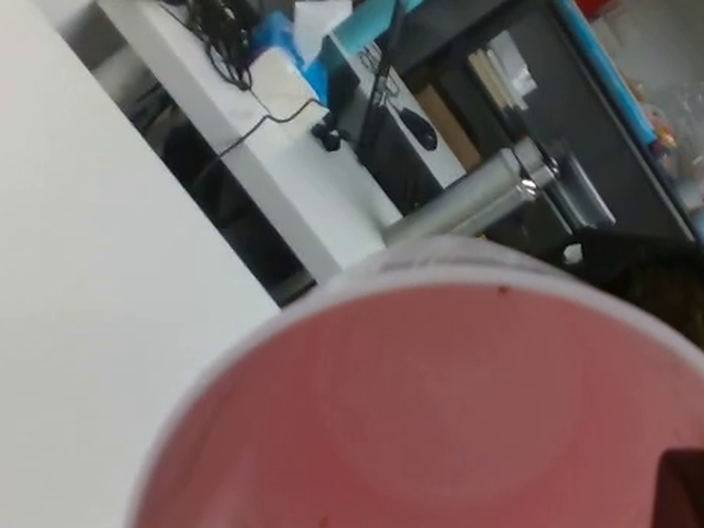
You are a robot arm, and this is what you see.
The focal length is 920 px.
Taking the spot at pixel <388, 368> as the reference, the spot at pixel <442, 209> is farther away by 105.3 centimeters.
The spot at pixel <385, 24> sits 173.5 centimeters from the camera.
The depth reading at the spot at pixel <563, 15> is 247.0 centimeters.
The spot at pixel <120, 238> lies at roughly 65.7 centimeters from the camera.
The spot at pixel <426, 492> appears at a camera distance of 16.0 centimeters.
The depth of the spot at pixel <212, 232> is 79.5 centimeters.
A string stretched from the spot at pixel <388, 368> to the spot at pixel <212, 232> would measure 65.3 centimeters.
